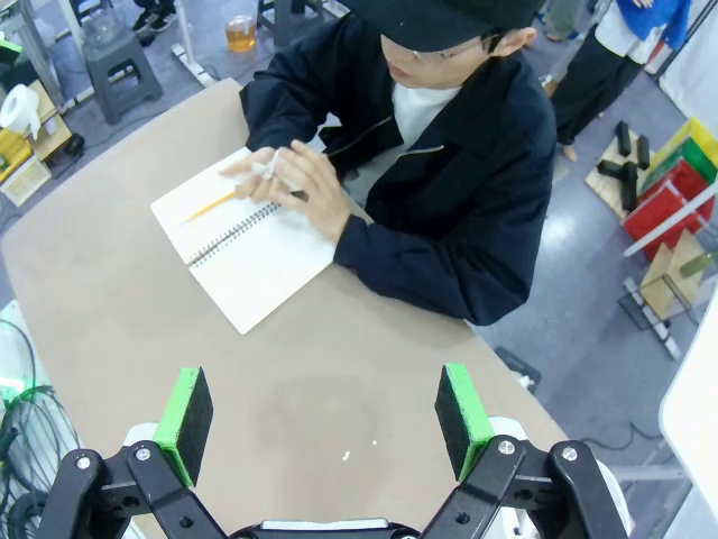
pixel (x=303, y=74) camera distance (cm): 66.5
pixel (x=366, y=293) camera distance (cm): 62.3
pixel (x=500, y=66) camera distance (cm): 48.2
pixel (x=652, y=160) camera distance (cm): 196.9
